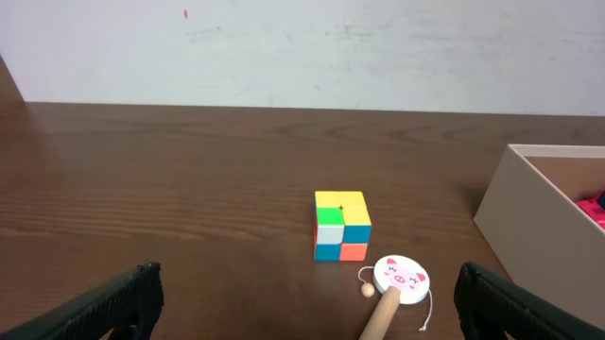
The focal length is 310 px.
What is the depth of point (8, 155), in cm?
45.1
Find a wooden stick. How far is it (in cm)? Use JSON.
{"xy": [381, 317], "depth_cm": 24.5}
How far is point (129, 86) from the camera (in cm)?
59.6
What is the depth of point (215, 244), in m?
0.320
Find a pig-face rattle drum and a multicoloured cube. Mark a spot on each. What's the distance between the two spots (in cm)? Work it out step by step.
Pig-face rattle drum: pixel (402, 281), depth ≈ 27.5 cm
Multicoloured cube: pixel (343, 226), depth ≈ 27.9 cm
Difference across the image ≈ 7.2 cm
Depth difference = 27.9 − 27.5 = 0.4 cm
Total distance = √(difference across the image² + depth difference²) = √(7.2² + 0.4²) = 7.2 cm
